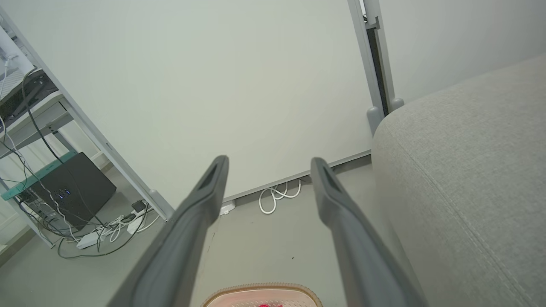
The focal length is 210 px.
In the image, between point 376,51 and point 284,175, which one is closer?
point 376,51

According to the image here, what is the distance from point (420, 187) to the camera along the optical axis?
0.287 metres

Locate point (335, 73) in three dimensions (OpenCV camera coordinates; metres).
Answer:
(0.203, -0.248, 0.651)

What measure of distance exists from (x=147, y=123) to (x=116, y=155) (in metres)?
0.228

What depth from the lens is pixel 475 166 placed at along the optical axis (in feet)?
0.785

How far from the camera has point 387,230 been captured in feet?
1.922

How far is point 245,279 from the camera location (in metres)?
0.651

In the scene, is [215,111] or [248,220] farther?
[248,220]

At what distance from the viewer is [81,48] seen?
64.0 centimetres

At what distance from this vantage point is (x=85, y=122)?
768mm

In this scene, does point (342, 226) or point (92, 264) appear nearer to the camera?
point (342, 226)

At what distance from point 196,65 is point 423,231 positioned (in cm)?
69.6

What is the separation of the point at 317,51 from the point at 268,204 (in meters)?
0.615

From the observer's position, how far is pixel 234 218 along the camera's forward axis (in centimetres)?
91.7

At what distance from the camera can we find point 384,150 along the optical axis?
40.4 centimetres

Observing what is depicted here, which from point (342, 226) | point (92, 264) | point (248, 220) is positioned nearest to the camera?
point (342, 226)

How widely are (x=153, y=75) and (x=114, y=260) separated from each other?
3.243 feet

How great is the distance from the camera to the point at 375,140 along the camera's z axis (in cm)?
46.5

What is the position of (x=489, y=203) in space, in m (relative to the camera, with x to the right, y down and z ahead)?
(0.228, 0.053, 0.206)

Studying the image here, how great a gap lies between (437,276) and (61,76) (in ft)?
3.639

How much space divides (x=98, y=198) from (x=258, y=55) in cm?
206.0

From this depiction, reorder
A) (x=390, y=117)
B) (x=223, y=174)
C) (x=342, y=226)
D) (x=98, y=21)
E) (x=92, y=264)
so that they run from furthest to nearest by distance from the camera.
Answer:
(x=92, y=264) > (x=98, y=21) > (x=390, y=117) > (x=223, y=174) > (x=342, y=226)

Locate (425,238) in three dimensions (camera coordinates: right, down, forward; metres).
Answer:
(0.205, 0.114, 0.268)
